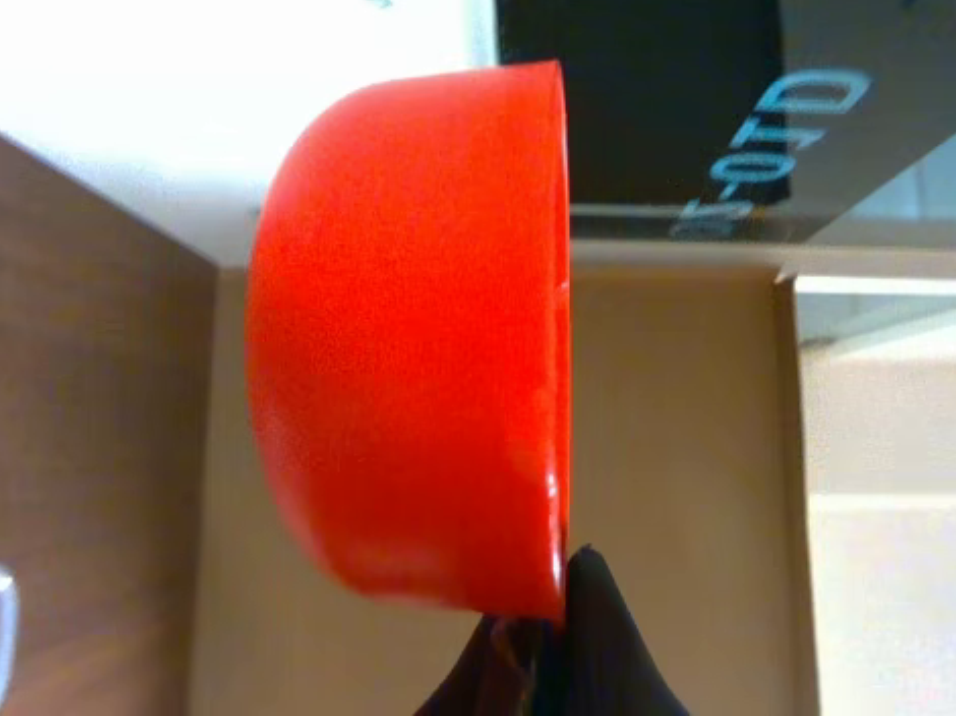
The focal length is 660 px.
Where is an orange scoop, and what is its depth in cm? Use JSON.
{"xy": [409, 271], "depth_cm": 6.9}
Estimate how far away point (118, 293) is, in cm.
66.4
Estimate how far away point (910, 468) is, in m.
1.656
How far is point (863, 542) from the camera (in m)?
1.652
